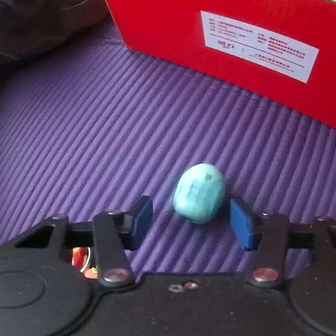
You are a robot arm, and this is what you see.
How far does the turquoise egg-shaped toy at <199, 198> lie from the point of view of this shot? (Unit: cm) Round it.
Its depth is about 15 centimeters.
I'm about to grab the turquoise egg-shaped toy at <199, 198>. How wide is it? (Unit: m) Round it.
Roughly 0.03 meters.
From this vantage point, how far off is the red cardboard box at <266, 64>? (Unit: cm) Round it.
16 centimeters, roughly.
